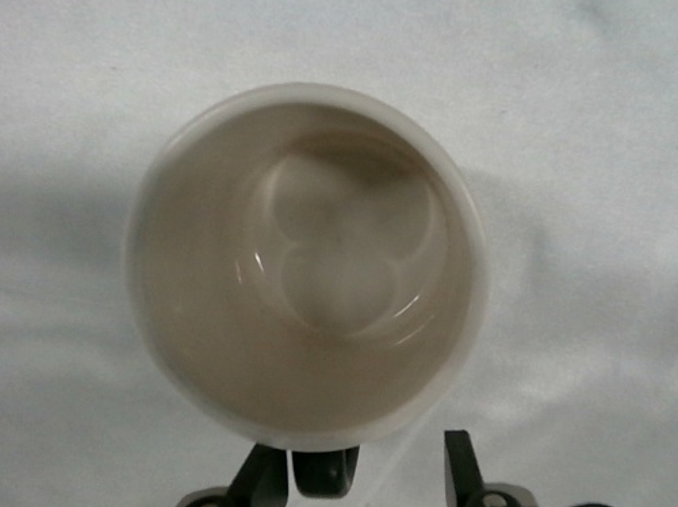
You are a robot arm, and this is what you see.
Could you tell me whether the cream-white ceramic mug would fit into a gap 7.2 inches wide?

Yes.

What's the distance from my viewpoint to the cream-white ceramic mug? Roughly is fine. Don't use digits.

Nine inches.

How far away from the viewer does the cloth sit? Roughly is fine. Don't use digits.

Eight inches.

